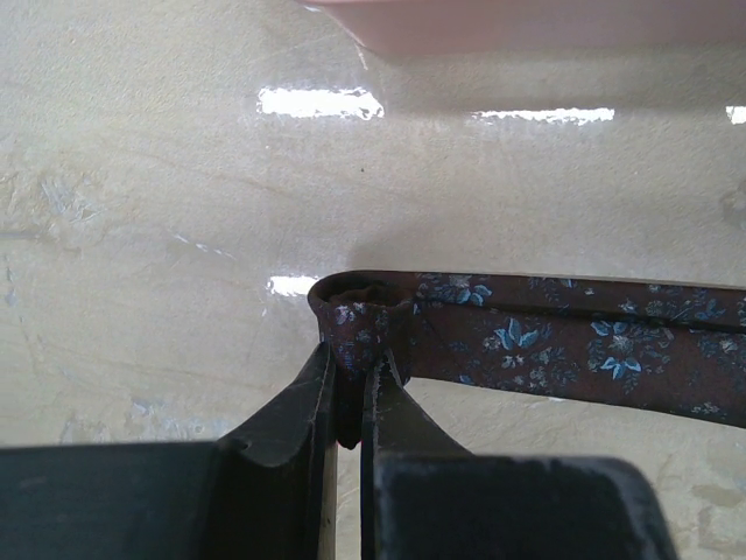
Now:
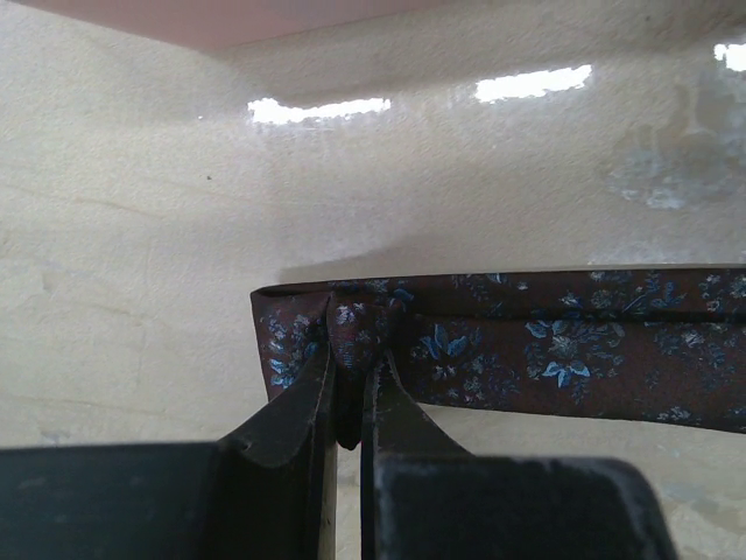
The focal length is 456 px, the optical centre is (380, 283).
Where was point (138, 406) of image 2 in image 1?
[243, 380]
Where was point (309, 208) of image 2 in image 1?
[456, 208]
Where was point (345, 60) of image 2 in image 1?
[514, 80]
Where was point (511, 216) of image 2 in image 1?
[640, 234]
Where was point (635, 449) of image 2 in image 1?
[716, 446]
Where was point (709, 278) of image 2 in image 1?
out of view
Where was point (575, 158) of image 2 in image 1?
[704, 190]
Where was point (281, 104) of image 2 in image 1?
[447, 112]
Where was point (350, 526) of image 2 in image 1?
hidden
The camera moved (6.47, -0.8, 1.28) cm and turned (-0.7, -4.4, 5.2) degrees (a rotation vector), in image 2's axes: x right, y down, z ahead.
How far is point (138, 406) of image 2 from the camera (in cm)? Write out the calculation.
In image 1: (243, 380)
Lens distortion: small
Corrected for the turn = (243, 380) rotated by (0.7, 4.4, -5.2) degrees = (289, 383)
Disparity in x = 289 - 138 = 151 px
Pixels from centre = 289 - 380 = -91 px
Depth = (focal length * move right - pixels from centre * move ahead) / disparity = (456 * 6.47 - (-91) * 1.28) / 151 = (2950.32 - (-116.48)) / 151 = 3066.8 / 151 = 20.3 cm
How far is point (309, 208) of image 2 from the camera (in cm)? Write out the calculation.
In image 1: (456, 208)
Lens distortion: small
Corrected for the turn = (456, 208) rotated by (0.7, 4.4, -5.2) degrees = (485, 193)
Disparity in x = 485 - 309 = 176 px
Pixels from centre = 485 - 380 = 105 px
Depth = (focal length * move right - pixels from centre * move ahead) / disparity = (456 * 6.47 - 105 * 1.28) / 176 = (2950.32 - 134.4) / 176 = 2815.92 / 176 = 16.0 cm
